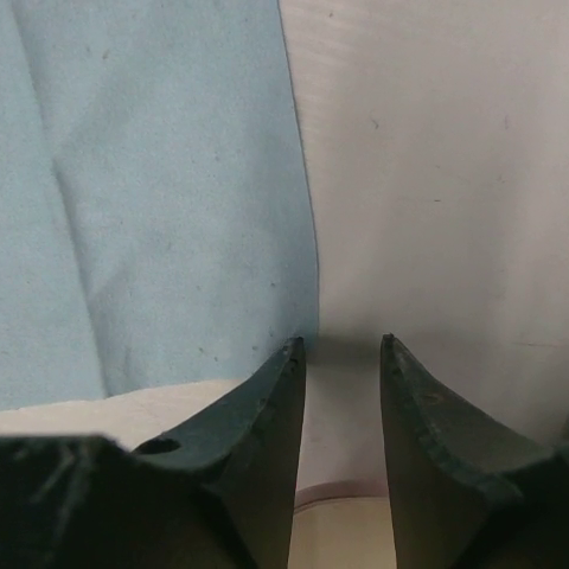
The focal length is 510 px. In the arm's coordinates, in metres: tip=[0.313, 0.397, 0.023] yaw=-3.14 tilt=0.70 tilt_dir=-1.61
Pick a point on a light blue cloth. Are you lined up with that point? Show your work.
Light blue cloth: at (81, 251)
Where the gripper would land if lowered straight down: (336, 340)
Error right in the picture ≈ -0.073 m
Error up in the picture ≈ 0.027 m
Picture right, in the arm's axes = (cos(yaw), sin(yaw)) = (cos(-3.14), sin(-3.14)) = (-1.000, -0.002)
Picture up, in the arm's axes = (-sin(yaw), cos(yaw)) = (0.002, -1.000)
Move = error right × picture right + error up × picture up = -0.073 × (-1.000, -0.002) + 0.027 × (0.002, -1.000) = (0.073, -0.027) m
New position = tip + move = (0.313, 0.397) + (0.073, -0.027) = (0.386, 0.370) m
Distance to move = √(0.073² + (-0.027)²) = 0.078 m
Lined up (within 0.02 m)? 0.078 ≥ 0.02, so no
